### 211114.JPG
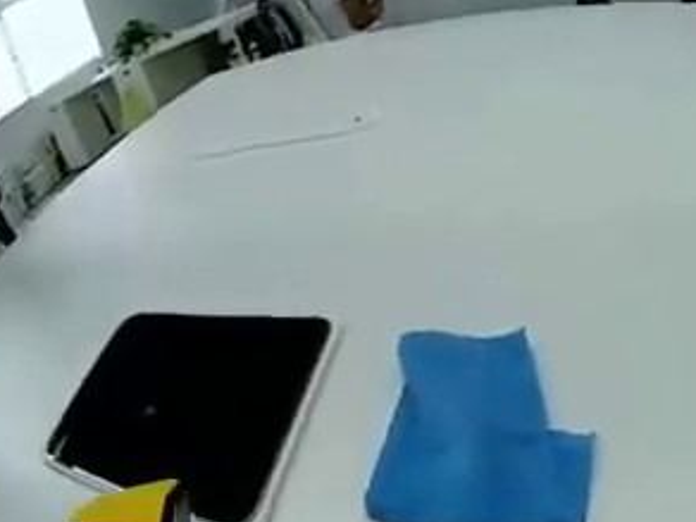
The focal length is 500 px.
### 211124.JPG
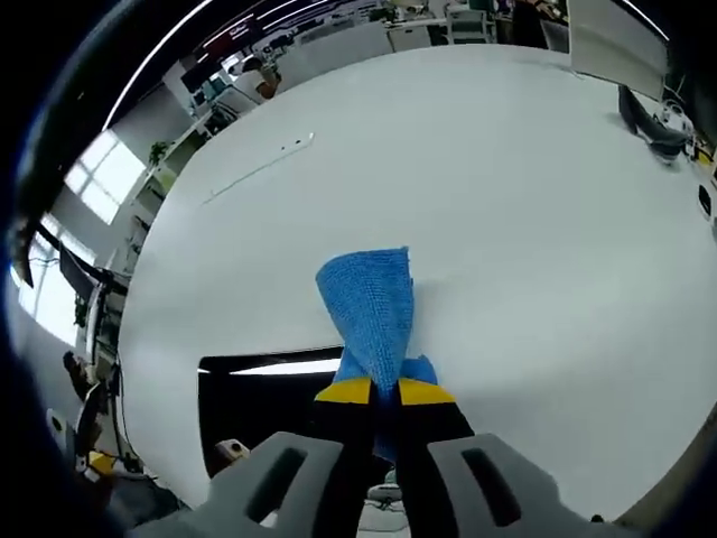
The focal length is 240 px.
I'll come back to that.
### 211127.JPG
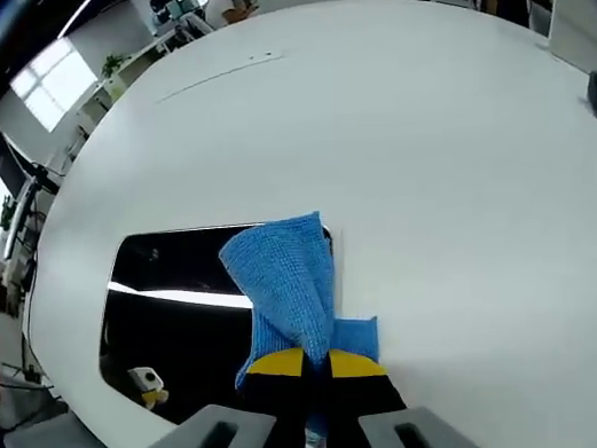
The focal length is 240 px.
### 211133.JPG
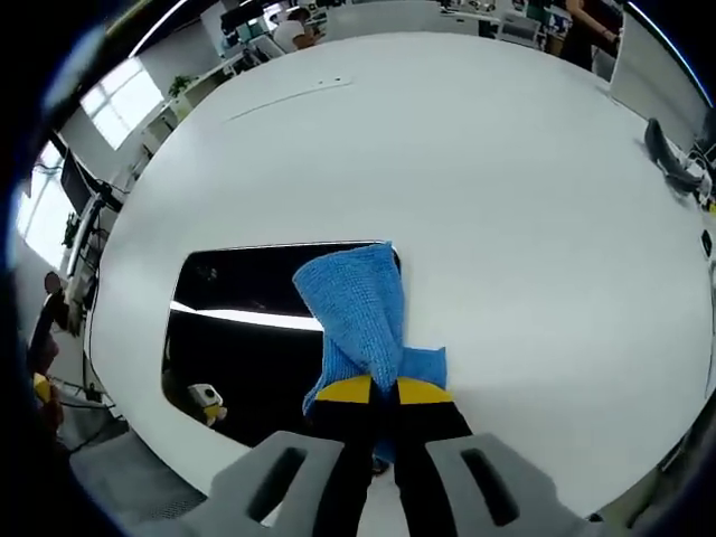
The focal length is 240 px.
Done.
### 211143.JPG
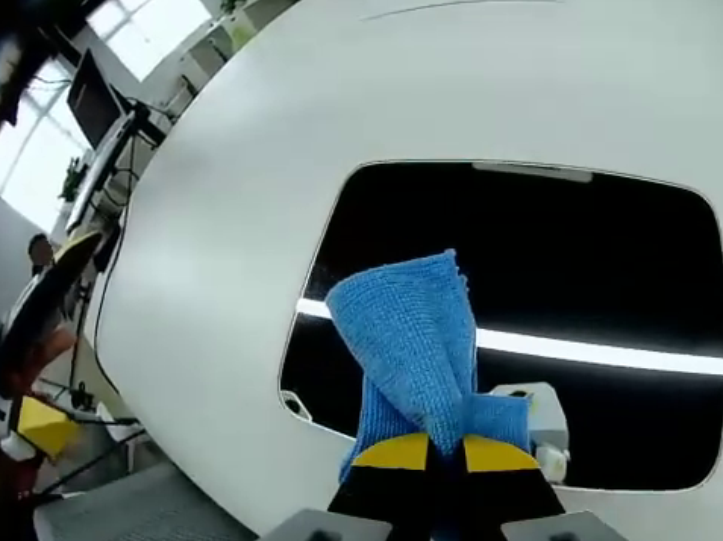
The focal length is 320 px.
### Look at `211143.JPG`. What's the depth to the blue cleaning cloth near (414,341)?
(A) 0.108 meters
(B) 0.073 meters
(A)

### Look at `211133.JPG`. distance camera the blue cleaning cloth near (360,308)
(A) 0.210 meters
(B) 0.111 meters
(B)

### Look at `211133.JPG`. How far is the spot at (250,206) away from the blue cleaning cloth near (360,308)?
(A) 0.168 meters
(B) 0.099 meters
(A)

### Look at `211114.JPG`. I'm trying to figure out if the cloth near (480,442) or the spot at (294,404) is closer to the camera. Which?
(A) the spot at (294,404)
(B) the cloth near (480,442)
(B)

